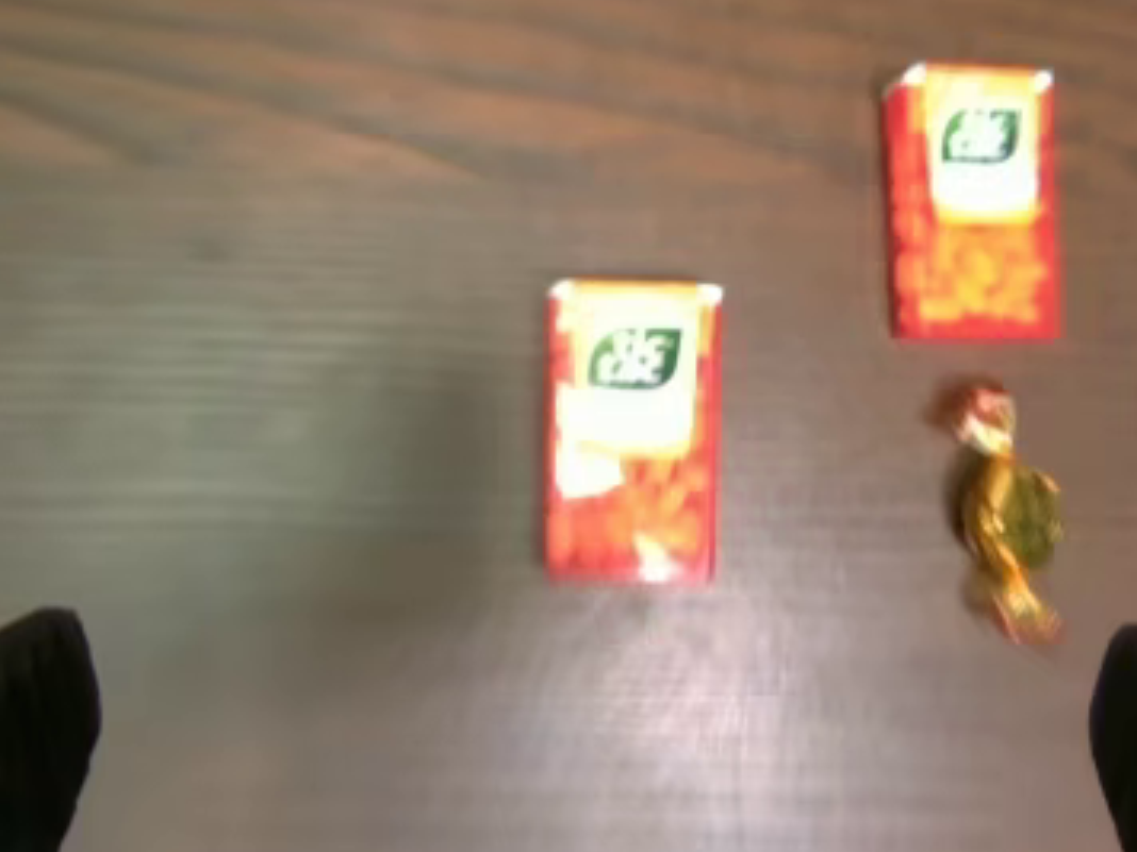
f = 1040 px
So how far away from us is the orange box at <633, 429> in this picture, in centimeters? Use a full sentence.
In this image, the depth of the orange box at <633, 429> is roughly 22.0 cm.
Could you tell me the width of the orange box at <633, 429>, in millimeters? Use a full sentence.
In reality, the orange box at <633, 429> is 37 mm wide.
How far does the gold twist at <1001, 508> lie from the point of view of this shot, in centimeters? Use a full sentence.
Looking through the camera, the gold twist at <1001, 508> is about 23.2 cm away.
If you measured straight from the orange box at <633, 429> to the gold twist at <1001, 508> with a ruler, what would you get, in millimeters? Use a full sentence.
Measured point to point, the orange box at <633, 429> and the gold twist at <1001, 508> are 87 mm apart.
